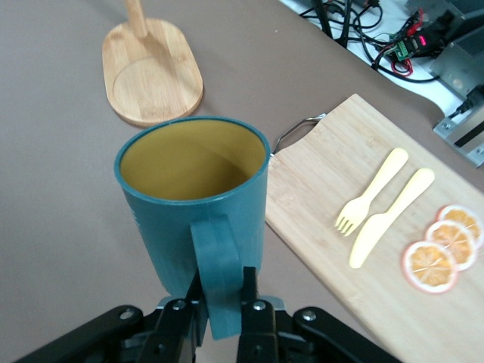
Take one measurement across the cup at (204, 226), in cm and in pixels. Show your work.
True size ~ 7.0 cm
Edges: (136, 221), (263, 231)
Size in pixels = sqrt((263 - 136)**2 + (231 - 221)**2) = 127 px
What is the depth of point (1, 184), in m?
0.35
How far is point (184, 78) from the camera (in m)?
0.43
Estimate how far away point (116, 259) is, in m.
0.33
